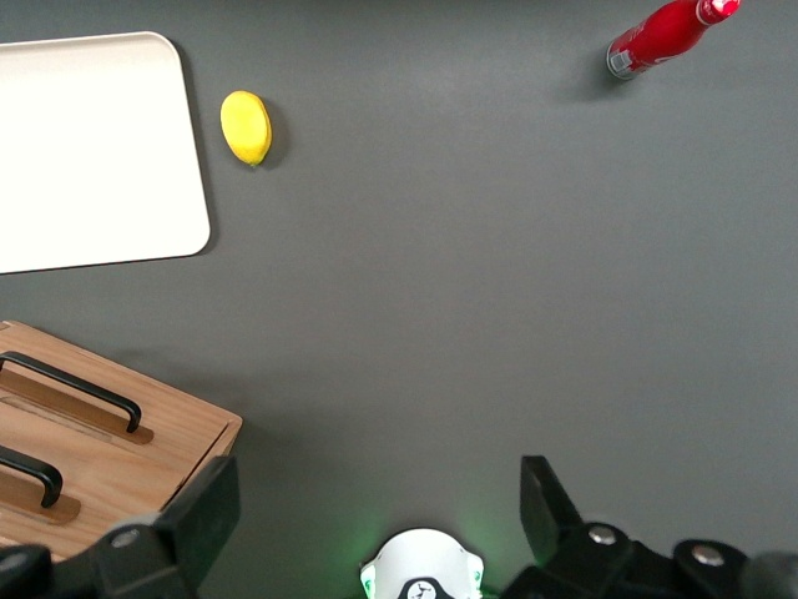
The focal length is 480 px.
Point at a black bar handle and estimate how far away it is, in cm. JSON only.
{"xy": [26, 464], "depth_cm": 40.0}
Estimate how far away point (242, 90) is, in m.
0.60
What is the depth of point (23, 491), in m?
0.41
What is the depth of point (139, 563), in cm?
8.8
